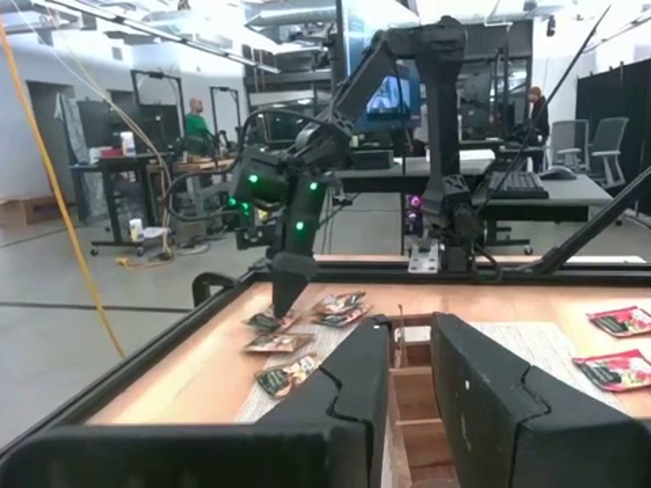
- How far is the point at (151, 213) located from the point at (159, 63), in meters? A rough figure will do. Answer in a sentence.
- The segment joining the point at (151, 213) and the point at (159, 63) has a length of 2.05 m.
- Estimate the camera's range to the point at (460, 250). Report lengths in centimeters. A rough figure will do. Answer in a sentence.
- The z-distance from the camera to the point at (460, 250) is 74 cm.
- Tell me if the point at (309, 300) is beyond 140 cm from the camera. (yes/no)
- no
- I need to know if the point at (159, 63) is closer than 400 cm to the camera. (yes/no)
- no
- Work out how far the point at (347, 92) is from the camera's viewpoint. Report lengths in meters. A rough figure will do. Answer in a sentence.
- The z-distance from the camera to the point at (347, 92) is 0.62 m.
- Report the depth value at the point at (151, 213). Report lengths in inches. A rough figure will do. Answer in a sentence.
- The distance from the camera to the point at (151, 213) is 193 in.
